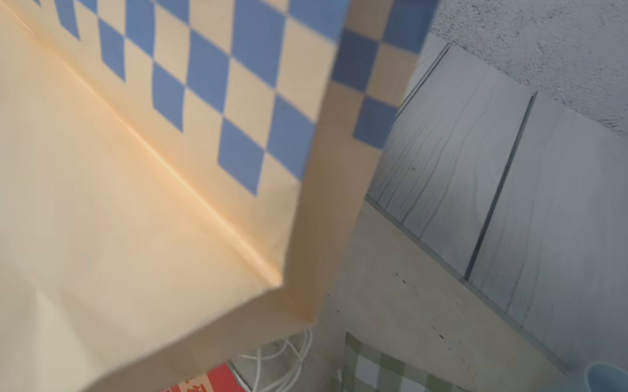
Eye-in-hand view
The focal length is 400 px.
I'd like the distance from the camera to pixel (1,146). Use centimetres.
8.9 centimetres.
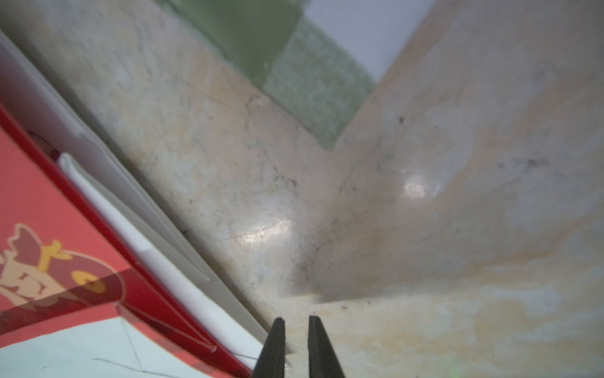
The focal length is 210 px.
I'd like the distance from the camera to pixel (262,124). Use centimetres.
7.0 centimetres.
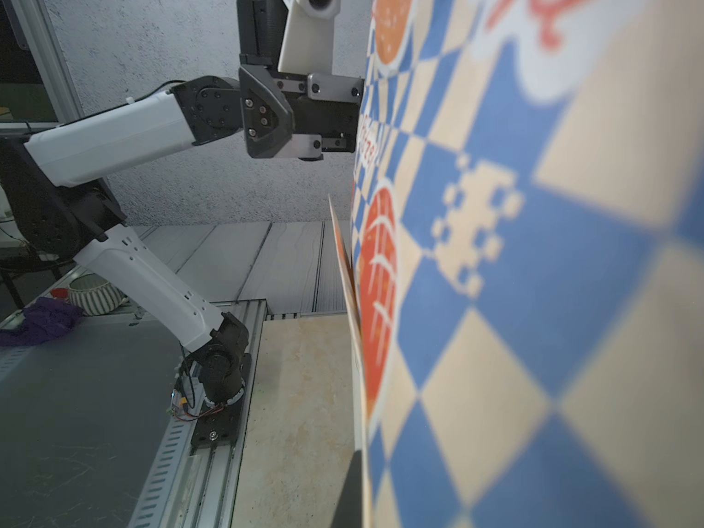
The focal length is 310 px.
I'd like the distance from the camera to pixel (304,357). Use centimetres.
66.3 centimetres.
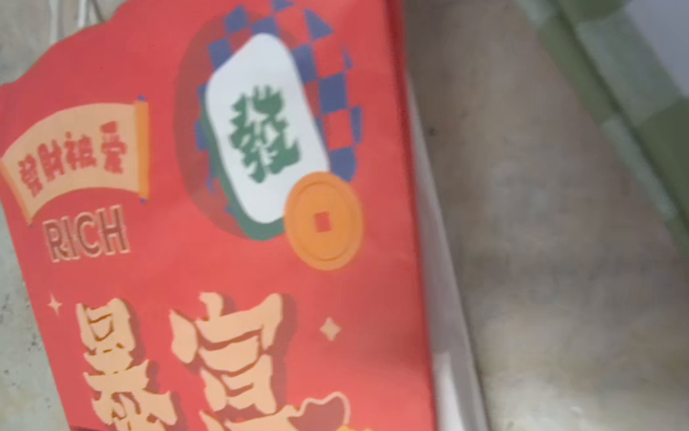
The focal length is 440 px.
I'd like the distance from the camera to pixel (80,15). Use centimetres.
21.4 centimetres.
